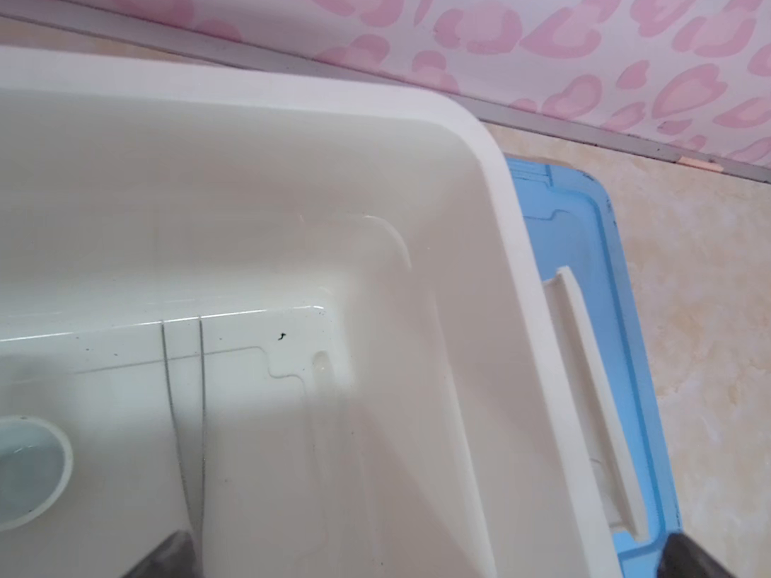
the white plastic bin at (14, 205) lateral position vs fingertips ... left 14.0cm
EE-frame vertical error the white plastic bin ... up 3.8cm
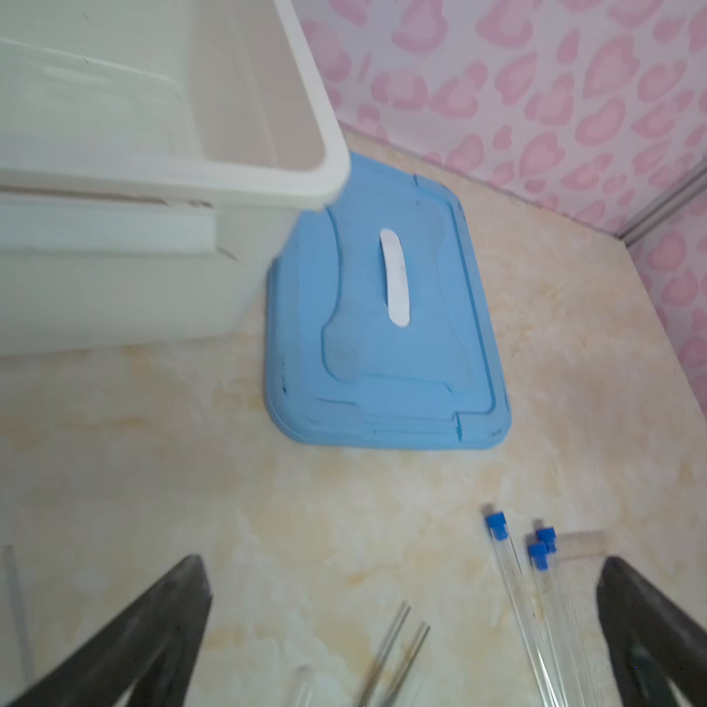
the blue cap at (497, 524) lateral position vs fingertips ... right 8.8cm
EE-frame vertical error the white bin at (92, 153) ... up 8.4cm
